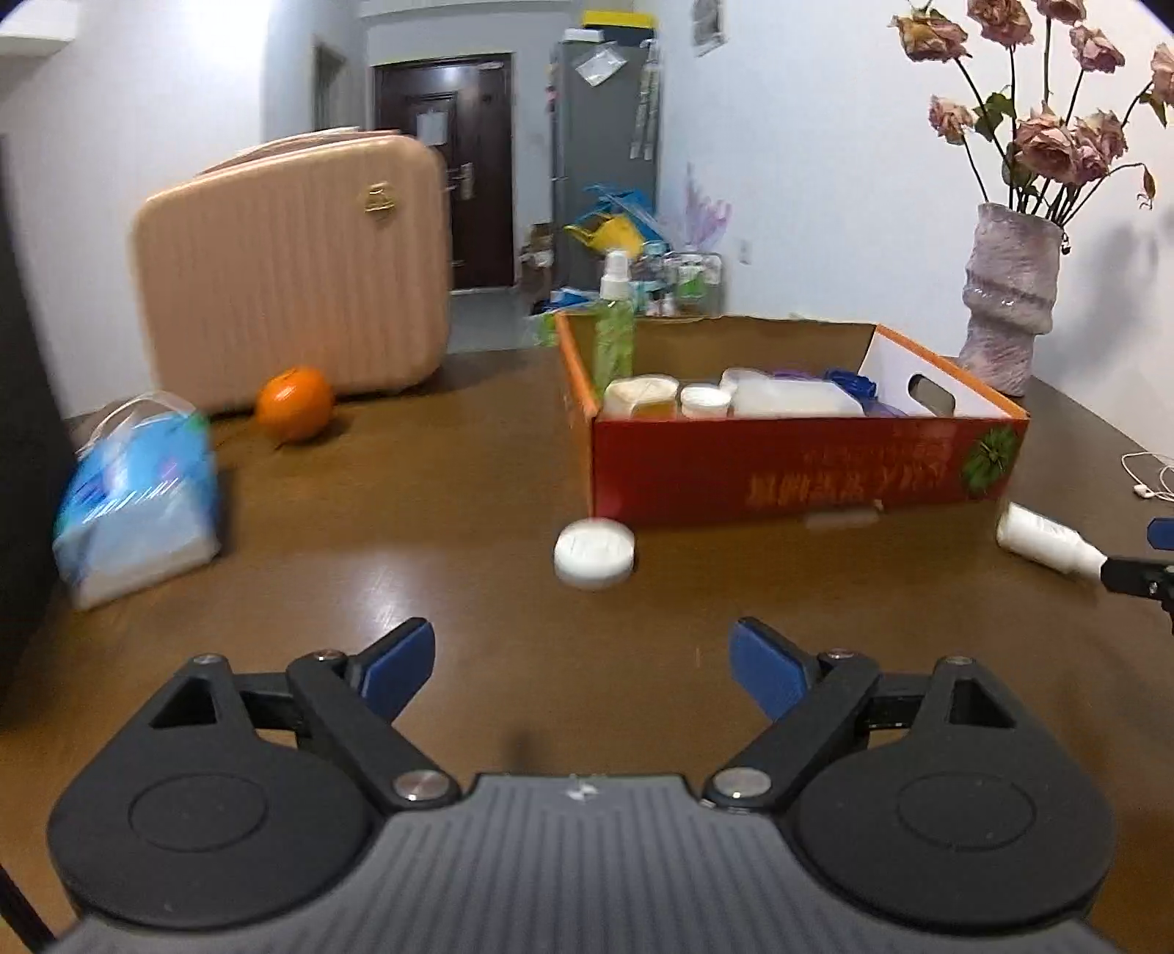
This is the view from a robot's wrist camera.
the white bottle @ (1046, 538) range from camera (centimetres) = 25.9
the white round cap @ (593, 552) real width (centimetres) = 4.1
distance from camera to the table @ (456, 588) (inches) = 10.5
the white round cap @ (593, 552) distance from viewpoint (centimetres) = 27.5
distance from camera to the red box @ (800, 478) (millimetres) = 299
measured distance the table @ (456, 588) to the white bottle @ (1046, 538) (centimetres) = 36.3
